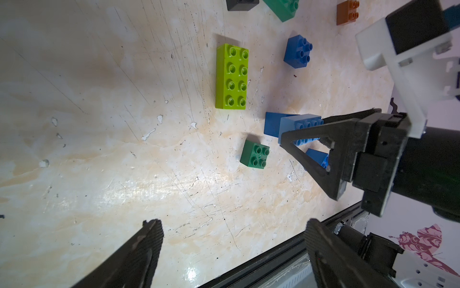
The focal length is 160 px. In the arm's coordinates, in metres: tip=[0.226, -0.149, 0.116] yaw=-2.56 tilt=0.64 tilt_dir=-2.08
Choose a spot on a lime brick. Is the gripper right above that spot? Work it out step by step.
Lime brick: pixel (232, 57)
Going straight down, the gripper lands at: (180, 170)
Gap right in the image ≈ 0.055 m
Gap up in the image ≈ 0.115 m
Image right, in the arm's axes = (cos(yaw), sin(yaw)) = (cos(-2.56), sin(-2.56)) = (-0.836, -0.549)
Image up, in the arm's axes = (-sin(yaw), cos(yaw)) = (0.549, -0.836)
Move = gap right · image right + gap up · image up = 0.055 · (-0.836, -0.549) + 0.115 · (0.549, -0.836) = (0.017, -0.126) m
Goal = tip + move = (0.226, -0.149) + (0.017, -0.126) = (0.243, -0.275) m
Length of the move = √(0.017² + (-0.126)²) = 0.127 m
Lined up (within 0.02 m)? 0.127 ≥ 0.02, so no
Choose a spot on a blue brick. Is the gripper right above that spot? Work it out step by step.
Blue brick: pixel (299, 47)
Going straight down, the gripper lands at: (180, 170)
Gap right in the image ≈ 0.170 m
Gap up in the image ≈ 0.143 m
Image right, in the arm's axes = (cos(yaw), sin(yaw)) = (cos(-2.56), sin(-2.56)) = (-0.836, -0.549)
Image up, in the arm's axes = (-sin(yaw), cos(yaw)) = (0.549, -0.836)
Move = gap right · image right + gap up · image up = 0.170 · (-0.836, -0.549) + 0.143 · (0.549, -0.836) = (-0.064, -0.213) m
Goal = tip + move = (0.226, -0.149) + (-0.064, -0.213) = (0.162, -0.362) m
Length of the move = √((-0.064)² + (-0.213)²) = 0.222 m
Lined up (within 0.02 m)? 0.222 ≥ 0.02, so no
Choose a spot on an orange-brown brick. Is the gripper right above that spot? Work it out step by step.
Orange-brown brick: pixel (347, 14)
Going straight down, the gripper lands at: (180, 170)
Gap right in the image ≈ 0.303 m
Gap up in the image ≈ 0.216 m
Image right, in the arm's axes = (cos(yaw), sin(yaw)) = (cos(-2.56), sin(-2.56)) = (-0.836, -0.549)
Image up, in the arm's axes = (-sin(yaw), cos(yaw)) = (0.549, -0.836)
Move = gap right · image right + gap up · image up = 0.303 · (-0.836, -0.549) + 0.216 · (0.549, -0.836) = (-0.135, -0.347) m
Goal = tip + move = (0.226, -0.149) + (-0.135, -0.347) = (0.091, -0.496) m
Length of the move = √((-0.135)² + (-0.347)²) = 0.372 m
Lined up (within 0.02 m)? 0.372 ≥ 0.02, so no
